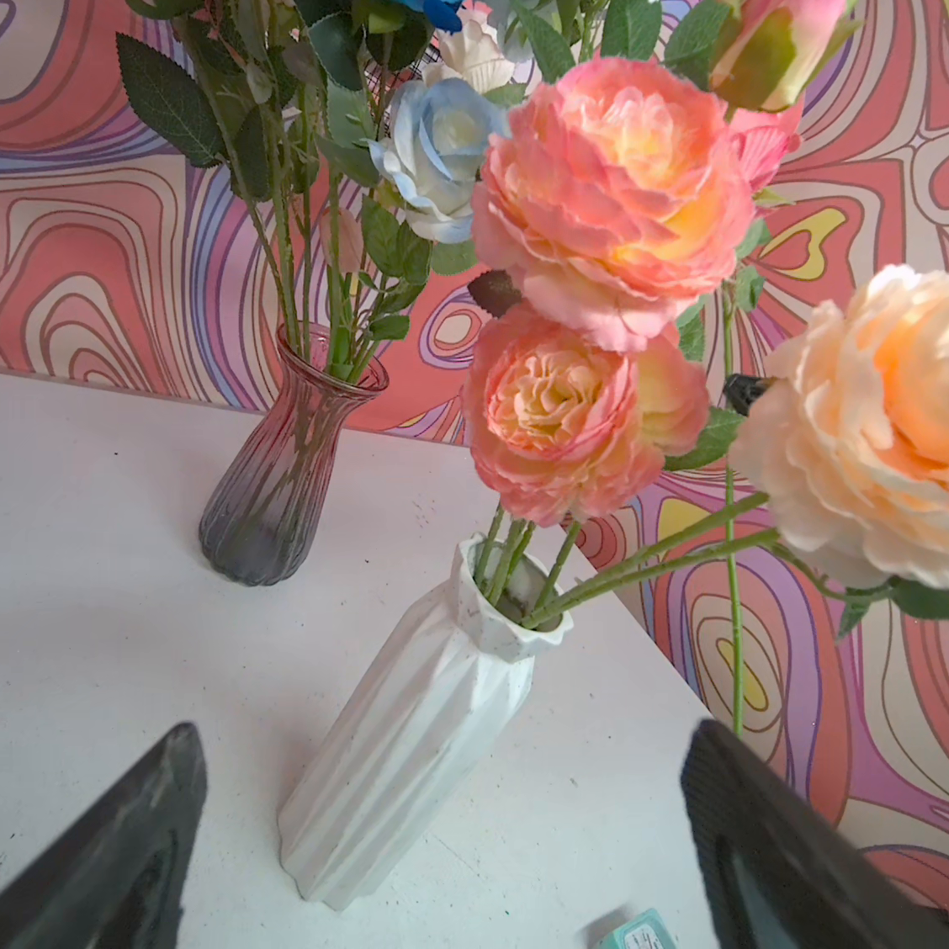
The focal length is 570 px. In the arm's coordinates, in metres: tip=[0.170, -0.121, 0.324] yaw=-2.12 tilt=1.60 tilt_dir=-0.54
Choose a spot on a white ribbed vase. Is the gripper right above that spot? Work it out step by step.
White ribbed vase: at (421, 753)
Spot straight below the gripper: below the picture
Gap right in the picture ≈ 0.084 m
Gap up in the picture ≈ 0.141 m
Picture right, in the arm's axes = (cos(yaw), sin(yaw)) = (cos(-2.12), sin(-2.12)) = (-0.522, -0.853)
Picture up, in the arm's axes = (-sin(yaw), cos(yaw)) = (0.853, -0.522)
Move = gap right * picture right + gap up * picture up = 0.084 * (-0.522, -0.853) + 0.141 * (0.853, -0.522) = (0.076, -0.145) m
New position = tip + move = (0.170, -0.121) + (0.076, -0.145) = (0.246, -0.266) m
Length of the move = sqrt(0.076^2 + (-0.145)^2) = 0.164 m
Lined up (within 0.02 m)? 0.164 >= 0.02, so no
